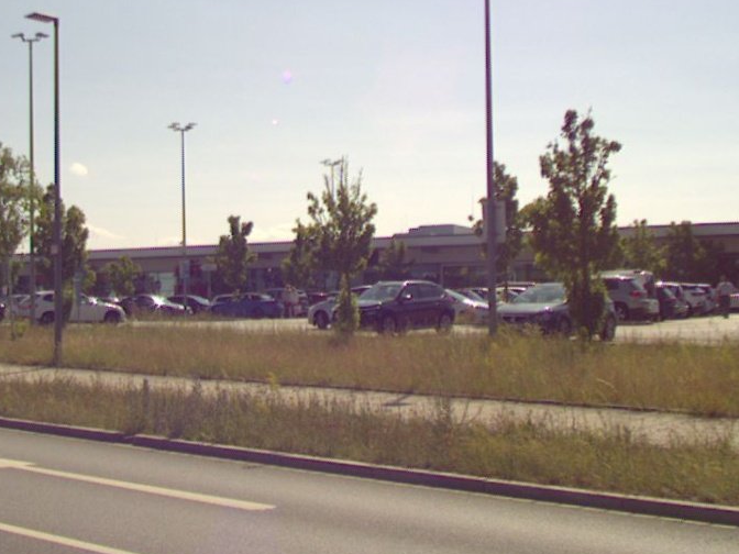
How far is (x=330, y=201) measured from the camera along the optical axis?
89.7 feet

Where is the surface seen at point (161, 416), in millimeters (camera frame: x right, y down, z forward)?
(-2353, 1529, 12151)

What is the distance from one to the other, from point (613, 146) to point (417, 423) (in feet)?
41.4

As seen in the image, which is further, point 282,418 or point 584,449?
point 282,418

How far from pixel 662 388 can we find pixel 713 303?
4268 centimetres

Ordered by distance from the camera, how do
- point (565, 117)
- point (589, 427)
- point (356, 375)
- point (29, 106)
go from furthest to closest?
point (29, 106)
point (565, 117)
point (356, 375)
point (589, 427)

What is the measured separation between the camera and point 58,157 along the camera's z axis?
22187 millimetres

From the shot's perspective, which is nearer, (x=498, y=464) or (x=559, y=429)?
(x=498, y=464)

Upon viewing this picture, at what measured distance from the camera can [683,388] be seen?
15261mm

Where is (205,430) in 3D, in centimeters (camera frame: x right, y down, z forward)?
(-175, 158, 1146)

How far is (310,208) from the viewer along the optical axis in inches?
1072

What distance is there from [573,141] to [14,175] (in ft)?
45.2

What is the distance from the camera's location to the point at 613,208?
77.9 feet

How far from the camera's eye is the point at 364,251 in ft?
89.0

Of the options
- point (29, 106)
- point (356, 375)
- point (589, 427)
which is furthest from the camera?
point (29, 106)

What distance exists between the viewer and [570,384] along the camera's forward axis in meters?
15.9

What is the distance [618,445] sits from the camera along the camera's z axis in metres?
10.9

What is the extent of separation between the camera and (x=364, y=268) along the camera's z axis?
1081 inches

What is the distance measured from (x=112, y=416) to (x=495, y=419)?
4.68 metres

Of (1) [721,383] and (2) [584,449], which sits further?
(1) [721,383]

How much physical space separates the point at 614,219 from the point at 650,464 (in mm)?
14717

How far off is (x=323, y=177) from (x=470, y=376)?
421 inches

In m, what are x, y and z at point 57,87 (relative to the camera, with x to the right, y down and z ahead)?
(-6.50, -3.84, 22.18)
